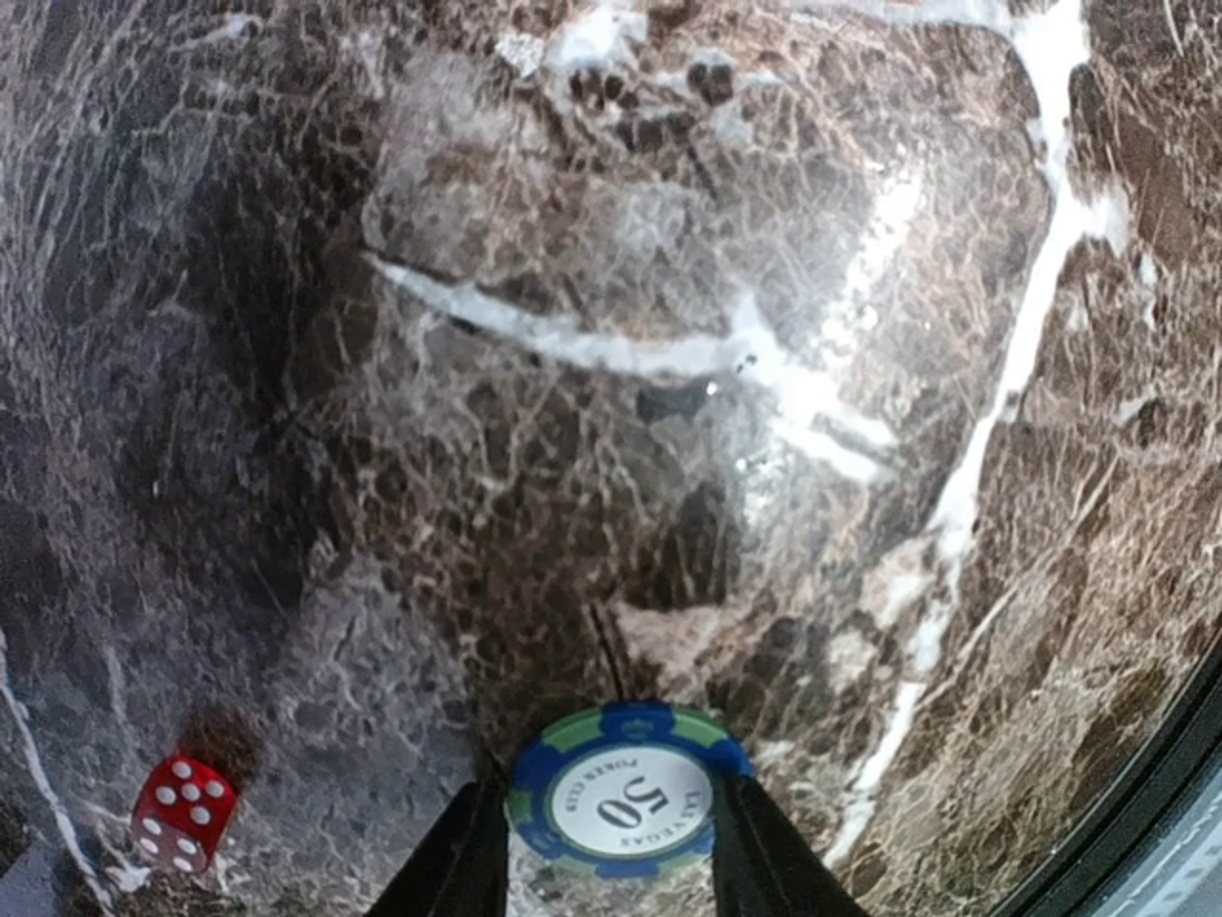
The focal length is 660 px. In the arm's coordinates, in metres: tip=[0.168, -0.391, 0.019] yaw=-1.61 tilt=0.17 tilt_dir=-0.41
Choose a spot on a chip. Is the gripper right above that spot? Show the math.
Chip: pixel (613, 788)
Going straight down, the gripper lands at: (610, 807)
Error right in the image ≈ 0.001 m
Error up in the image ≈ 0.004 m
Image right, in the arm's axes = (cos(yaw), sin(yaw)) = (cos(-1.61), sin(-1.61)) = (-0.039, -0.999)
Image up, in the arm's axes = (-sin(yaw), cos(yaw)) = (0.999, -0.039)
Move = error right * image right + error up * image up = 0.001 * (-0.039, -0.999) + 0.004 * (0.999, -0.039) = (0.004, -0.001) m
Goal = tip + move = (0.168, -0.391) + (0.004, -0.001) = (0.172, -0.392) m
Distance to move = sqrt(0.004^2 + (-0.001)^2) = 0.004 m
Lined up (within 0.02 m)? 0.004 < 0.02, so yes
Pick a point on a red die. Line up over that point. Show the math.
Red die: pixel (184, 807)
Going straight down, the gripper lands at: (610, 807)
Error right in the image ≈ -0.072 m
Error up in the image ≈ -0.001 m
Image right, in the arm's axes = (cos(yaw), sin(yaw)) = (cos(-1.61), sin(-1.61)) = (-0.039, -0.999)
Image up, in the arm's axes = (-sin(yaw), cos(yaw)) = (0.999, -0.039)
Move = error right * image right + error up * image up = -0.072 * (-0.039, -0.999) + (-0.001) * (0.999, -0.039) = (0.002, 0.072) m
Goal = tip + move = (0.168, -0.391) + (0.002, 0.072) = (0.170, -0.319) m
Distance to move = sqrt(0.002^2 + 0.072^2) = 0.072 m
Lined up before moving (within 0.02 m)? 0.072 >= 0.02, so no
